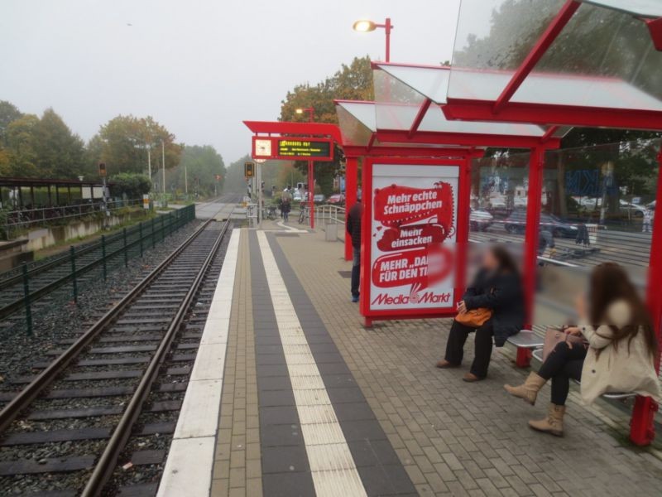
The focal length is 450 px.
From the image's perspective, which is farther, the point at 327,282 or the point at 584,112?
the point at 327,282

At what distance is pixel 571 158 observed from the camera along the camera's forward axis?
4.68 meters

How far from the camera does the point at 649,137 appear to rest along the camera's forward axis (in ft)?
53.9

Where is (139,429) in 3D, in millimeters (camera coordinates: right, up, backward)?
(-1763, -1664, -4176)

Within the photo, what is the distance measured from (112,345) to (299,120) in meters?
37.2

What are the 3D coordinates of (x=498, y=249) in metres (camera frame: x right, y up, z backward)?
(1.72, -0.01, -4.66)

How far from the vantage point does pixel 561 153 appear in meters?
4.94

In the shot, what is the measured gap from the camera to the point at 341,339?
6344 millimetres

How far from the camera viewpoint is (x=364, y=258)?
21.1 feet

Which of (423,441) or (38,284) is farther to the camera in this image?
(38,284)

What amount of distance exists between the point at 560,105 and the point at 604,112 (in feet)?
1.27

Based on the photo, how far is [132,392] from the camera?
16.4 feet

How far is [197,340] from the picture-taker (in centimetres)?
665

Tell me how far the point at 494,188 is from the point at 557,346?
288 centimetres

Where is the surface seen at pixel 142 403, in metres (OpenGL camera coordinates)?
(-1.92, -1.58, -4.62)

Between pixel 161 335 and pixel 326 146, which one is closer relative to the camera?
pixel 161 335

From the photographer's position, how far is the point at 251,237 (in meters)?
20.0

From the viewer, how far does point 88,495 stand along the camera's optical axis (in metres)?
3.07

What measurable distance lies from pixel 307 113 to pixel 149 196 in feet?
51.5

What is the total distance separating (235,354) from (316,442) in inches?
92.2

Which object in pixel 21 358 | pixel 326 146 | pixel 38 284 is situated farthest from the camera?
pixel 326 146

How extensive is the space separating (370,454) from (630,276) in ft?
7.66

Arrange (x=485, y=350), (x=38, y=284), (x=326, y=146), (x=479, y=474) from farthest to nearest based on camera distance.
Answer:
(x=326, y=146) → (x=38, y=284) → (x=485, y=350) → (x=479, y=474)
